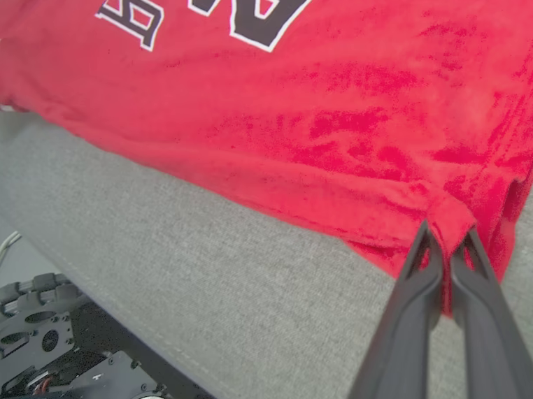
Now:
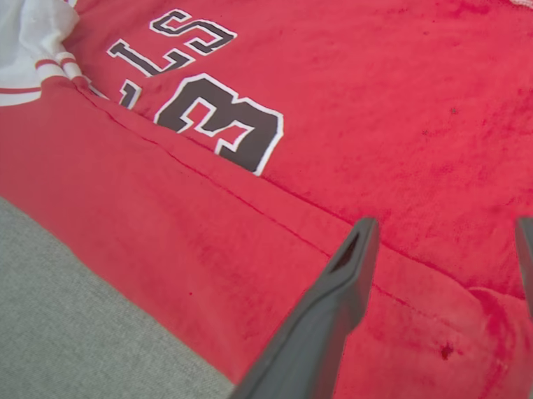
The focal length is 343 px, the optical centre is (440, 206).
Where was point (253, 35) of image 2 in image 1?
out of view
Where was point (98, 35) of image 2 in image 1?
out of view
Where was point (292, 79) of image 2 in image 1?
out of view
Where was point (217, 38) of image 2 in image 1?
out of view
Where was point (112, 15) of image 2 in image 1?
out of view
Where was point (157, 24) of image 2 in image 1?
out of view
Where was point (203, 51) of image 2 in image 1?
out of view
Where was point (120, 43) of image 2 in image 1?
out of view
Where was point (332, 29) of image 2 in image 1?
out of view
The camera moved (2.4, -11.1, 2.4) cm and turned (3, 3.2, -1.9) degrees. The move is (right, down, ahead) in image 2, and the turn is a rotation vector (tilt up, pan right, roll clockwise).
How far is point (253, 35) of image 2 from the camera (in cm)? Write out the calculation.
Match in image 1: out of view, so can't triangulate
Depth by eye ≈ 21.2 cm
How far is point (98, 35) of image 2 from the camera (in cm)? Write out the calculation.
Match in image 1: out of view, so can't triangulate
Depth by eye ≈ 22.5 cm
